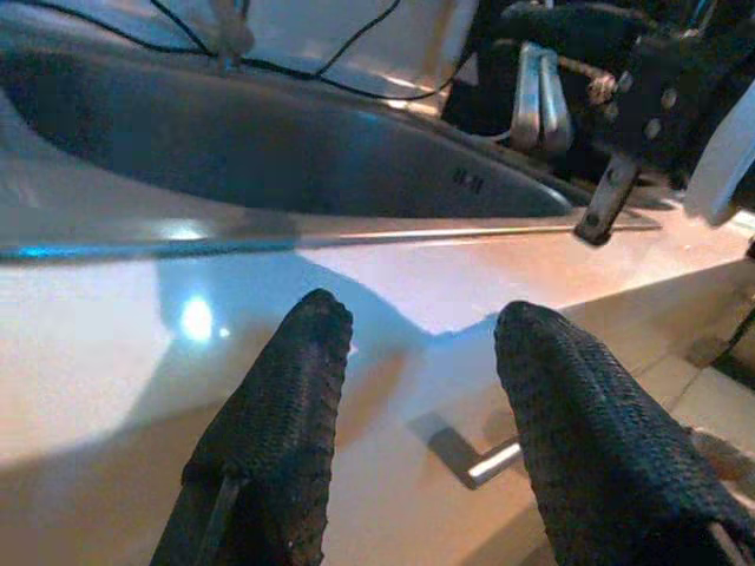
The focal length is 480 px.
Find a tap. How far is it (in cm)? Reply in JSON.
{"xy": [237, 38], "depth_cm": 52.3}
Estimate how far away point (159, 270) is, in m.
0.147
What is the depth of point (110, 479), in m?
0.104
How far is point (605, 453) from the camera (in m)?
0.060
